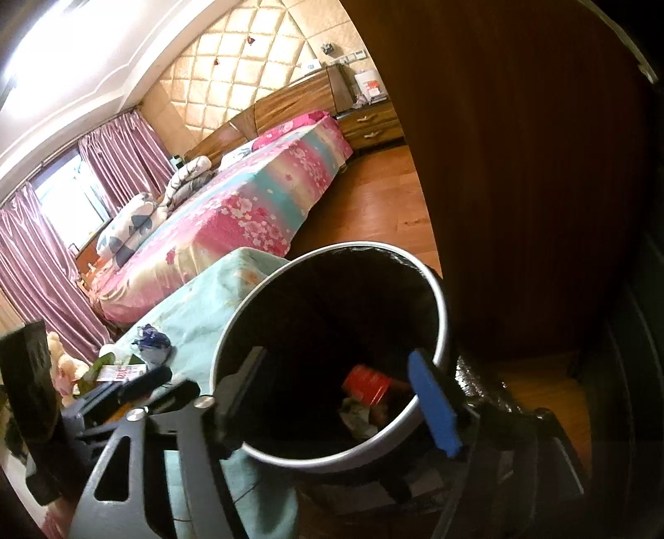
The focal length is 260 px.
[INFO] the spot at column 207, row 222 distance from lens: 0.726 meters
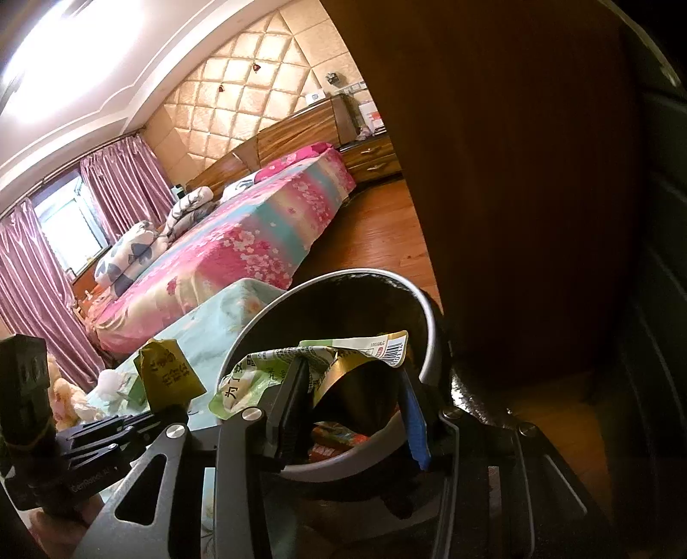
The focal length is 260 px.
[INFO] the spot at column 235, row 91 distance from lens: 1.729 meters
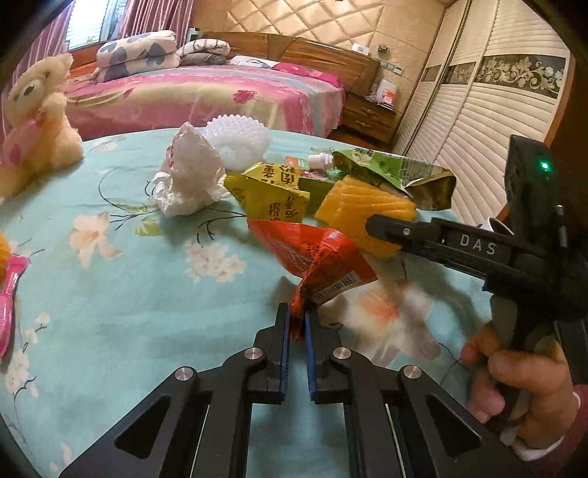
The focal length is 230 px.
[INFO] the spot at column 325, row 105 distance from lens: 1.026 meters
